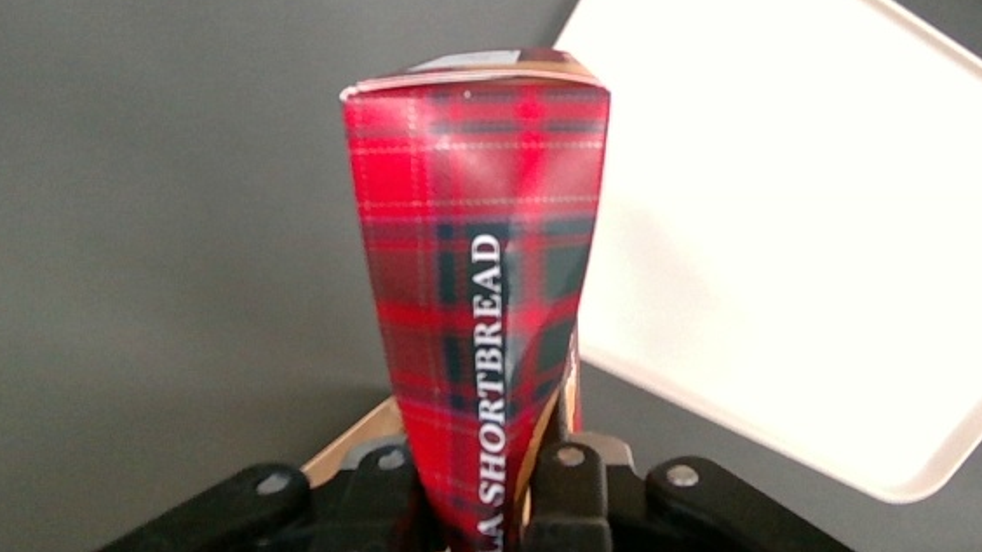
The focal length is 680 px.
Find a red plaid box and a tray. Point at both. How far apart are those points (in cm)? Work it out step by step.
Red plaid box: pixel (476, 147), depth ≈ 8.9 cm
Tray: pixel (843, 263), depth ≈ 41.8 cm
Difference in the image plane ≈ 20.4 cm
Depth difference = 41.8 - 8.9 = 32.9 cm
Total distance = sqrt(difference in the image plane^2 + depth difference^2) = sqrt(20.4^2 + 32.9^2) = 38.7 cm
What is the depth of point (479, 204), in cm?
9.1
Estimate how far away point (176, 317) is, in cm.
40.5
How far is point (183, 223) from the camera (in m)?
0.390
